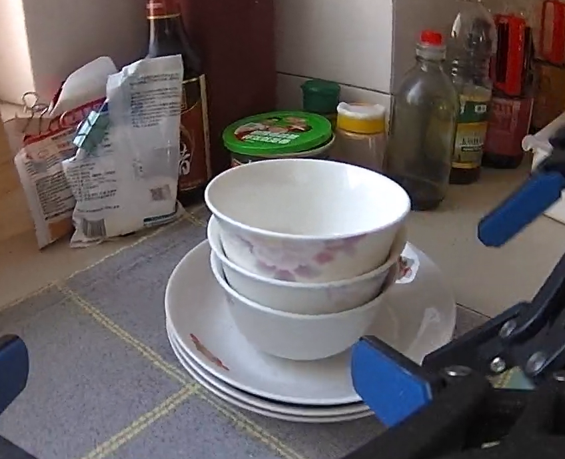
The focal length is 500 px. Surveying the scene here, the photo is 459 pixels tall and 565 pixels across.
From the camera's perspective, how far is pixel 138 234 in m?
0.434

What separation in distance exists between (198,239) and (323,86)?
0.197 metres

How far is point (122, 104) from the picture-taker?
39.3 cm

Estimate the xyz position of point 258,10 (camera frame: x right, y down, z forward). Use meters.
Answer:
(-0.018, -0.226, 0.481)

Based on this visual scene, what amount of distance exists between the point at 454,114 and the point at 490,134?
0.147m

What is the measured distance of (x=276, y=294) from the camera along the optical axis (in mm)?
237

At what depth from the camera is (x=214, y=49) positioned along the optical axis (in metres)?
0.463

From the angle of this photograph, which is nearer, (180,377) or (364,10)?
(180,377)

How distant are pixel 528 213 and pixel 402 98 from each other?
0.242m

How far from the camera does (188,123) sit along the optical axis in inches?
17.46

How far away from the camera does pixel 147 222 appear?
42.9cm

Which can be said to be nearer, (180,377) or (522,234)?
(180,377)

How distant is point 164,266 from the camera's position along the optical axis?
1.290 ft

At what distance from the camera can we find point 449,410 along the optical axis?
8.5cm

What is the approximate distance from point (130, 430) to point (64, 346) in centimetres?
8.9

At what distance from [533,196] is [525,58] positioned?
0.399 metres

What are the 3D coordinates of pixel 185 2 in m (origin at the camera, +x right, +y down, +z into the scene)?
(-0.086, -0.217, 0.435)

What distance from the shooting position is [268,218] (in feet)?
0.952

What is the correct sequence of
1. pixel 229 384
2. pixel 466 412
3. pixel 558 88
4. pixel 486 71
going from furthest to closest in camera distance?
1. pixel 558 88
2. pixel 486 71
3. pixel 229 384
4. pixel 466 412

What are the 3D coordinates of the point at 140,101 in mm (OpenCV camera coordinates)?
(-119, -110, 402)

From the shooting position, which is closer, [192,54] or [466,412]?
[466,412]

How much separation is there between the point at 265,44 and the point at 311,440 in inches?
15.87

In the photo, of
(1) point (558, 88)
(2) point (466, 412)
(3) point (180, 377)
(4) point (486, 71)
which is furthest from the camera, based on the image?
(1) point (558, 88)
